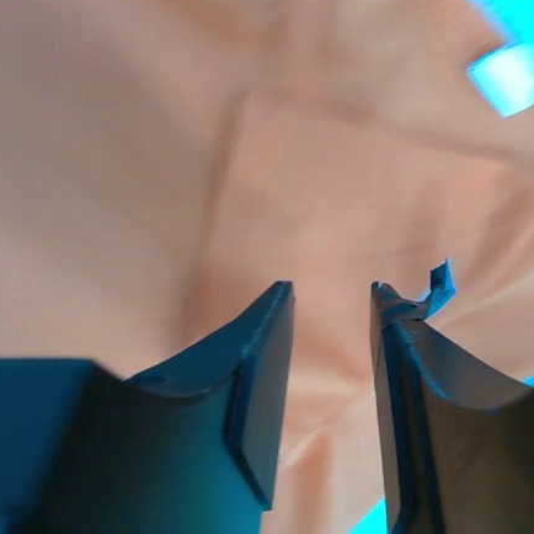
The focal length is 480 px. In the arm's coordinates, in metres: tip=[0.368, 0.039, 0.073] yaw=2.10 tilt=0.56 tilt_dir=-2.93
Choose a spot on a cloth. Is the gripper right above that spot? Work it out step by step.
Cloth: pixel (187, 124)
Going straight down, the gripper lands at: (305, 232)
Offset right in the picture: about -0.044 m
Offset up in the picture: about 0.046 m
Picture right, in the arm's axes = (cos(yaw), sin(yaw)) = (cos(2.10), sin(2.10)) = (-0.505, 0.863)
Picture up, in the arm's axes = (-sin(yaw), cos(yaw)) = (-0.863, -0.505)
Move = offset right * picture right + offset up * picture up = -0.044 * (-0.505, 0.863) + 0.046 * (-0.863, -0.505) = (-0.017, -0.061) m
New position = tip + move = (0.368, 0.039) + (-0.017, -0.061) = (0.351, -0.022) m
Distance to move = sqrt((-0.017)^2 + (-0.061)^2) = 0.063 m
Lined up (within 0.02 m)? 0.063 >= 0.02, so no
